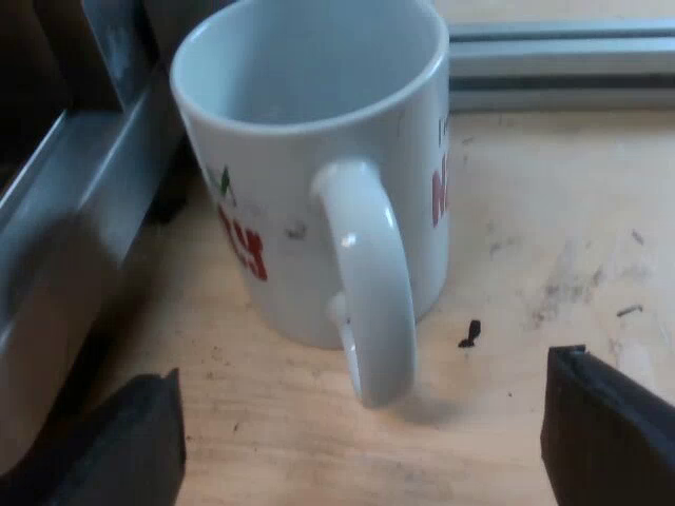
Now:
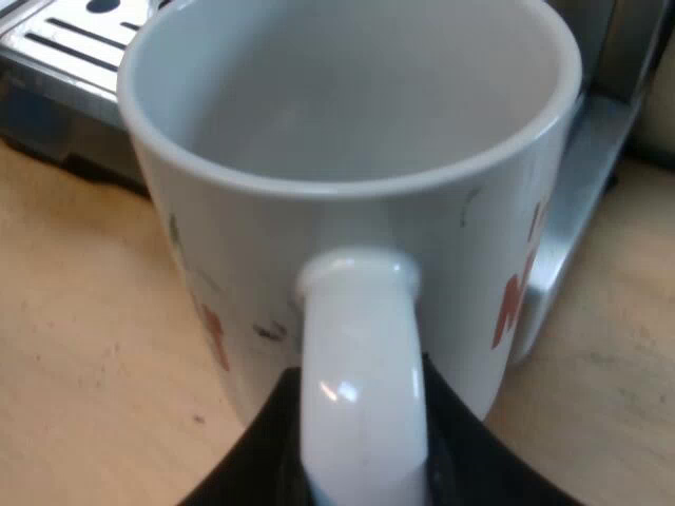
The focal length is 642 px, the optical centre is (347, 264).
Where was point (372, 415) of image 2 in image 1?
moved
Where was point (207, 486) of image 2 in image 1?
on the gripper
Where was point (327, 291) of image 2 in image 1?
moved
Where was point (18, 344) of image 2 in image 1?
out of view
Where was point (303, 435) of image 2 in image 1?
moved
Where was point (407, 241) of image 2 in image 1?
moved
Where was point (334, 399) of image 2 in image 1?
moved
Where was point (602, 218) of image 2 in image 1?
[179, 221]
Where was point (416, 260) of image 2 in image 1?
moved
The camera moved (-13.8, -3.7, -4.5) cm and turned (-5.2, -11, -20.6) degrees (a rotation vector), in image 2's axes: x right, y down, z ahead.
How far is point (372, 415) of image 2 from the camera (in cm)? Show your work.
In image 1: it moved, so can't triangulate
Estimated depth ≈ 7.8 cm
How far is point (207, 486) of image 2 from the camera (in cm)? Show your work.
In image 1: it moves with the camera, so can't triangulate
Estimated depth ≈ 6.9 cm
